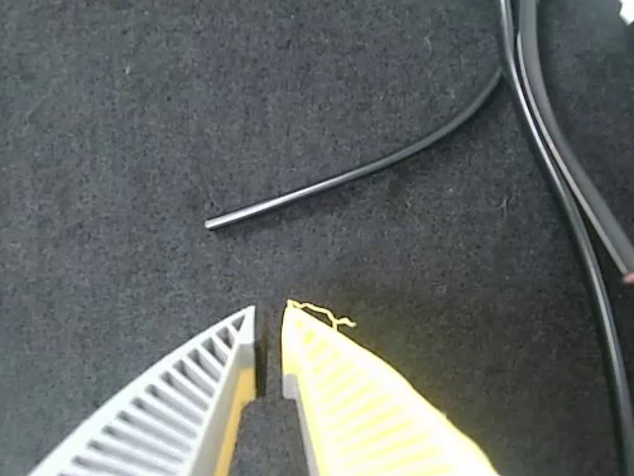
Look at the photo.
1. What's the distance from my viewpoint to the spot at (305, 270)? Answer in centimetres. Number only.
14.7
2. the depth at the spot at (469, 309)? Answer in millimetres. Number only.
142
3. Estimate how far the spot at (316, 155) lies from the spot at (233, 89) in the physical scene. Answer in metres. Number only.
0.031
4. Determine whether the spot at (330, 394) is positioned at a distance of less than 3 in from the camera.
No.
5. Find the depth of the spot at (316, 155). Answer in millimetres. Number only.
152
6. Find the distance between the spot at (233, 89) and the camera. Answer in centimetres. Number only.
15.8
